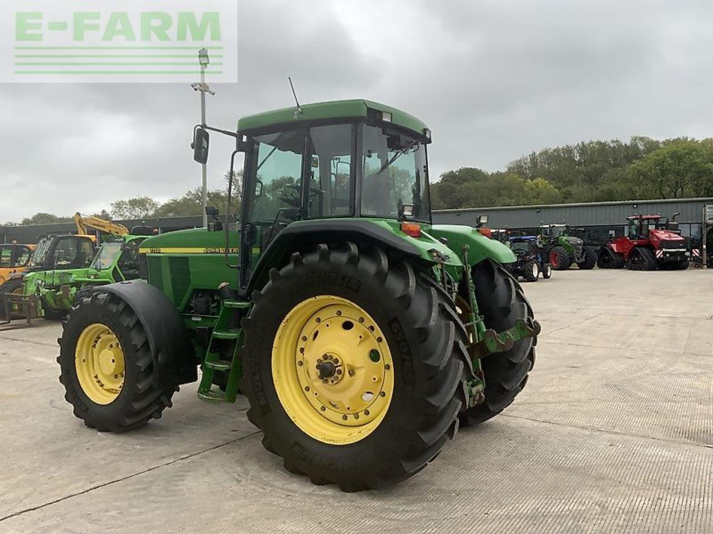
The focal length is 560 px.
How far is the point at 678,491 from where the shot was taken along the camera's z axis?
11.0 ft

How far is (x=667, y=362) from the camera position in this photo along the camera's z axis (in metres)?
7.05

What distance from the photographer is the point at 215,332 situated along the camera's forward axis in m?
4.21

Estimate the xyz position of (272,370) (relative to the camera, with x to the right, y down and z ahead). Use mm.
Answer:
(-548, 676, 3672)

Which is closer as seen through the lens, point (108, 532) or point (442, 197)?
point (108, 532)

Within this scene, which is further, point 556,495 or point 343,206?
point 343,206

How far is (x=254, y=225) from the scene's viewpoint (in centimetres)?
444

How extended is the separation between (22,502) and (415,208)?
11.1 ft

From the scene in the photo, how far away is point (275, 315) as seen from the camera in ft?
11.9

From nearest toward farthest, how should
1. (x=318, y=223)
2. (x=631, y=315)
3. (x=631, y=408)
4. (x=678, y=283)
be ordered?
(x=318, y=223) < (x=631, y=408) < (x=631, y=315) < (x=678, y=283)

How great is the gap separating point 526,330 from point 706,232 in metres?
33.9

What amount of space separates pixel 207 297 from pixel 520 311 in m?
2.66

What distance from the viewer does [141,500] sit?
3.26 meters

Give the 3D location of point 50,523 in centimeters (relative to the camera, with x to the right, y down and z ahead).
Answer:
(-163, 137, 300)

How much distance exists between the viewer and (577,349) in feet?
26.6

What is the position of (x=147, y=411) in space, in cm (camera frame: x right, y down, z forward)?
(-162, 112, 434)

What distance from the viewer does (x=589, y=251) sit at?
1163 inches

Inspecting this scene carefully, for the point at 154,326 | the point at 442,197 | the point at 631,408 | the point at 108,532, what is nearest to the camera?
the point at 108,532

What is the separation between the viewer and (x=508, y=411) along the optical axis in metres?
5.11

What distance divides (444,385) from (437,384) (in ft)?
0.15

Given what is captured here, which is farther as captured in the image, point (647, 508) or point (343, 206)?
point (343, 206)

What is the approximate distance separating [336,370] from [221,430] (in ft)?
5.12

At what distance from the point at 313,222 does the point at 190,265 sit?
6.05ft
